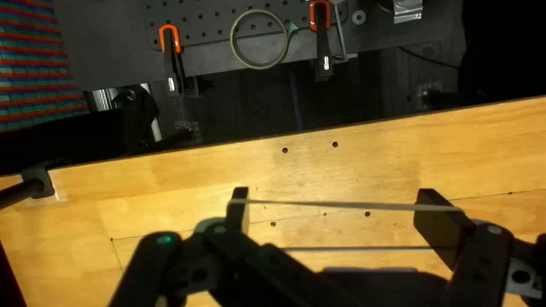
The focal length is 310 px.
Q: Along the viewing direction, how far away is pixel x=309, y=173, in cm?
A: Estimated at 51 centimeters.
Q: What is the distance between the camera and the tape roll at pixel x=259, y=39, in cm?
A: Approximately 55 centimeters.
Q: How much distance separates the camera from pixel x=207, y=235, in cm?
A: Approximately 11 centimeters.
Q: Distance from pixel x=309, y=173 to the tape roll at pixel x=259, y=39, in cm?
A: I'd say 25 centimeters.
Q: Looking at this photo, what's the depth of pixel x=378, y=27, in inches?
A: 20 inches.
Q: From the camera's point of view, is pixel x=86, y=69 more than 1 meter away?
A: No.
